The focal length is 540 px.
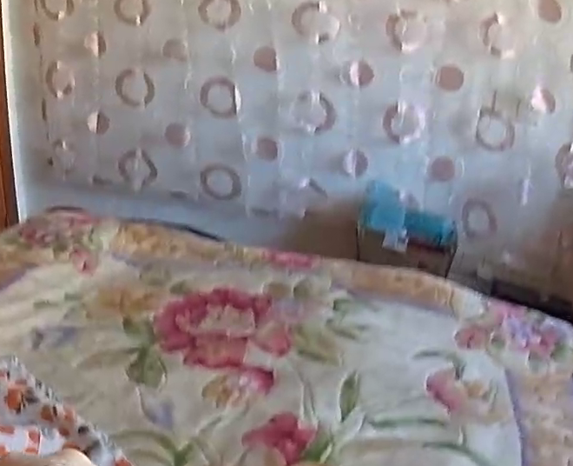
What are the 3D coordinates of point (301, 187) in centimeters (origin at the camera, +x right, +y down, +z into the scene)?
(5.6, -16.1, 190.9)

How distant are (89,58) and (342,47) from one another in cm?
89.7

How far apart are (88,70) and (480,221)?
1.472 m

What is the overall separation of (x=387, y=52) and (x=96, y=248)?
112.5 centimetres

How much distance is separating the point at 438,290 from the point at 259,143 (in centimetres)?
93.2

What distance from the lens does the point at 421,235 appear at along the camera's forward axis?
1.727 meters

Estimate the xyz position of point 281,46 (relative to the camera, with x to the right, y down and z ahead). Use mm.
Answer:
(11, -628, 1753)

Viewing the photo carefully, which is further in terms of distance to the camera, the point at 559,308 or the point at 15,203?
the point at 15,203

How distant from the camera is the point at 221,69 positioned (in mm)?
1813

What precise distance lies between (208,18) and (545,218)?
1.287m

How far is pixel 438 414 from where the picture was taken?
0.809 meters

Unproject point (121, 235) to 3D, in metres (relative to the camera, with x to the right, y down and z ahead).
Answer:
(-0.387, -0.001, 1.245)

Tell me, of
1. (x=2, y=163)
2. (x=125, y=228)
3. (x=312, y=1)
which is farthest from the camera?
(x=2, y=163)

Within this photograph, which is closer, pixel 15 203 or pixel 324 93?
pixel 324 93

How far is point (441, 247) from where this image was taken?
1.666m

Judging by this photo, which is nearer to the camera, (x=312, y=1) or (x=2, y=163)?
(x=312, y=1)

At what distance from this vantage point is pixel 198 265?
46.43 inches

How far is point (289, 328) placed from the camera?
0.975 metres

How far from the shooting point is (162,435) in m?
0.673

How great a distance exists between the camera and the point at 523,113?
1.643 m

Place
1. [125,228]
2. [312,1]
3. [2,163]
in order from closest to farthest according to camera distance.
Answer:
1. [125,228]
2. [312,1]
3. [2,163]

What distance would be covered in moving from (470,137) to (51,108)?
1.517m

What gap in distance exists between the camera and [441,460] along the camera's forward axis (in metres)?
0.709
